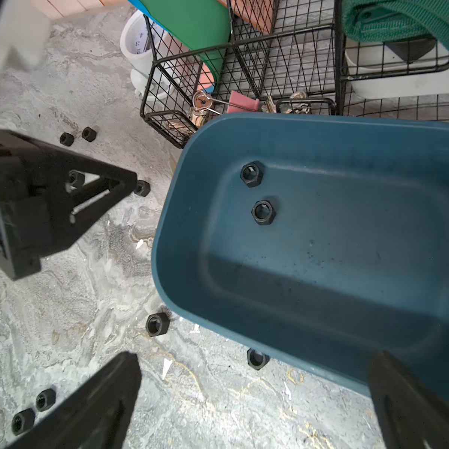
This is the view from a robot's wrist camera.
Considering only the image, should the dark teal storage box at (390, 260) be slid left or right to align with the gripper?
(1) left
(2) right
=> 1
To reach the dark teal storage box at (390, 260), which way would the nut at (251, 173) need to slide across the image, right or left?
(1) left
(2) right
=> 2
